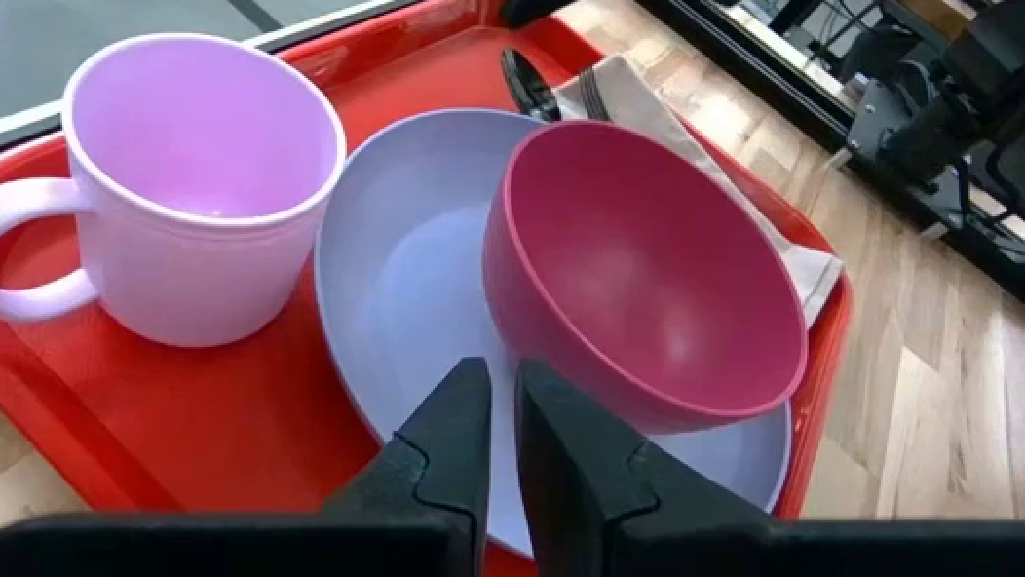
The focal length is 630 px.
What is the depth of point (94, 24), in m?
1.498
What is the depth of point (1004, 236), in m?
0.580
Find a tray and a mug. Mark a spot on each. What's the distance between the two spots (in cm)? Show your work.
Tray: pixel (219, 429), depth ≈ 24.3 cm
Mug: pixel (205, 141), depth ≈ 25.2 cm
Gap across the image ≈ 11.3 cm
Depth gap = 25.2 - 24.3 = 0.9 cm
Straight-line distance = √(gap across the image² + depth gap²) = √(11.3² + 0.9²) = 11.3 cm
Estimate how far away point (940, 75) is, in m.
0.571
